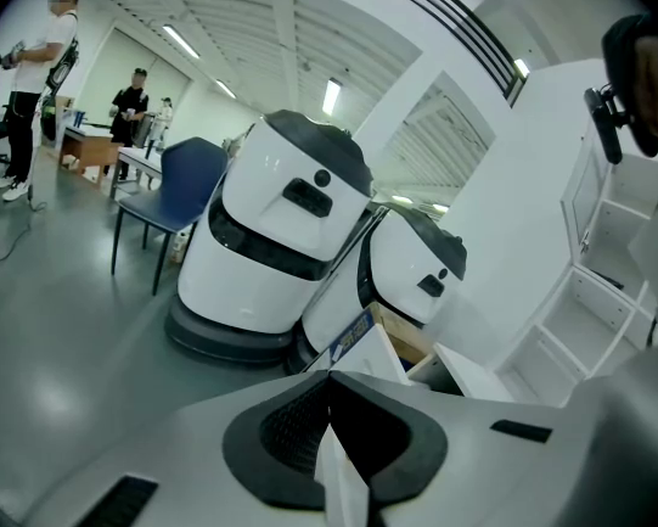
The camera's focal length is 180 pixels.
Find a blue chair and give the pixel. (176, 190)
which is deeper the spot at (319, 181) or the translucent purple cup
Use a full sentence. I can't see the translucent purple cup here.
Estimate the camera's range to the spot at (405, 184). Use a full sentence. The camera is separated from the spot at (405, 184) by 431.0 centimeters.
